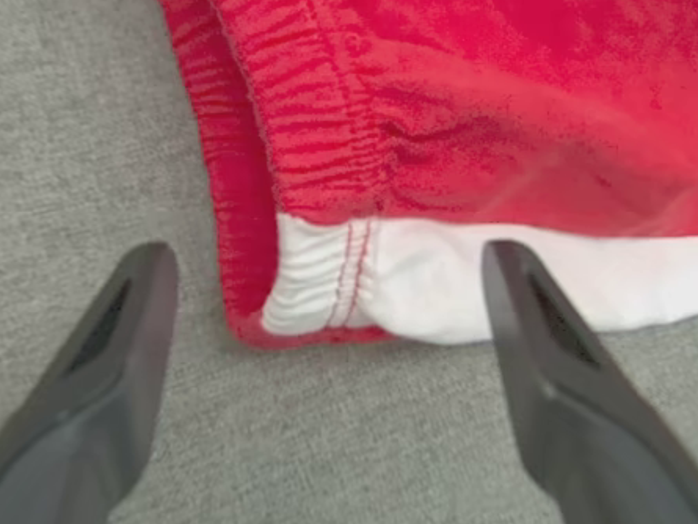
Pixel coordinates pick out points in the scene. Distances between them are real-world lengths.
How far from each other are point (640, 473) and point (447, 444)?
9.5 centimetres

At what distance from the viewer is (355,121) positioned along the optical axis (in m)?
0.12

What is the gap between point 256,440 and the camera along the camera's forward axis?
0.482ft

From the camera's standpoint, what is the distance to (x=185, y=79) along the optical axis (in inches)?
5.90

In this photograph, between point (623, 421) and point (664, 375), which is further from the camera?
point (664, 375)

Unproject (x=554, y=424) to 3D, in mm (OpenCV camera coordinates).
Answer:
(21, 17, 80)

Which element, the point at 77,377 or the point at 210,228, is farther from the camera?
the point at 210,228

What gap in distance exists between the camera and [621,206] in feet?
0.51

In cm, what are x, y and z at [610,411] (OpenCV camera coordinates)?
(2.6, 1.5, 7.7)

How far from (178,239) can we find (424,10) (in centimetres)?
6.4

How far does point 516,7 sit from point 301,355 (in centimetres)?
8.0

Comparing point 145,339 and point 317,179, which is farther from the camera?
point 317,179

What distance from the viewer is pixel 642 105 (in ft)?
0.49

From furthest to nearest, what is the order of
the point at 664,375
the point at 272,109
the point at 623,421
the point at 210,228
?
the point at 664,375
the point at 210,228
the point at 272,109
the point at 623,421

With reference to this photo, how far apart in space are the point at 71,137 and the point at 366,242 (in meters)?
0.06

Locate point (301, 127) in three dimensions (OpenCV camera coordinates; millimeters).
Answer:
(-7, -22, 122)

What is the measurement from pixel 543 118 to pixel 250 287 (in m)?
0.06

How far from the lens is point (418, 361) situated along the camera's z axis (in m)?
0.16

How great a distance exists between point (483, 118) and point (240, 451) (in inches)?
2.96

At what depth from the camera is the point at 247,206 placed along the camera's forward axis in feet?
0.46

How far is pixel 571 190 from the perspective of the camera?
14.9cm

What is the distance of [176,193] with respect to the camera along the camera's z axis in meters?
0.15

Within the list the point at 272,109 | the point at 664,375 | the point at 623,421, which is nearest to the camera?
the point at 623,421
